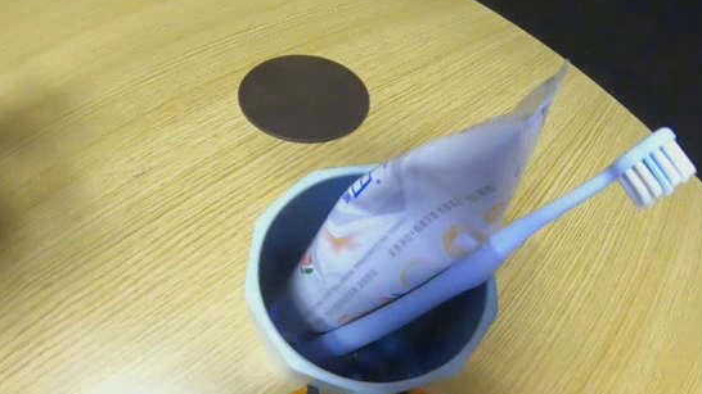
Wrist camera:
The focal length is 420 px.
**Question:** Which is farther from the spot the photo was taken from, pixel column 580, row 69 or pixel column 270, row 163? Tell me briefly.
**Answer:** Pixel column 580, row 69 lies farther out.

**Question:** dist pixel column 391, row 64 to pixel column 127, row 213? A rough figure will do. Tell me briefly.
**Answer:** They're about 9 inches apart.

**Question:** What depth does the camera see pixel column 391, row 64 at? A rough figure will do. Tell me briefly.
**Answer:** About 12 inches.

**Question:** How far away from the viewer does pixel column 228, row 371 sit? A rough figure will do. Tell me briefly.
**Answer:** Looks like 7 inches.

**Question:** Report the depth value at pixel column 127, row 213. A rough figure will do. Tell me briefly.
**Answer:** I'd say 8 inches.

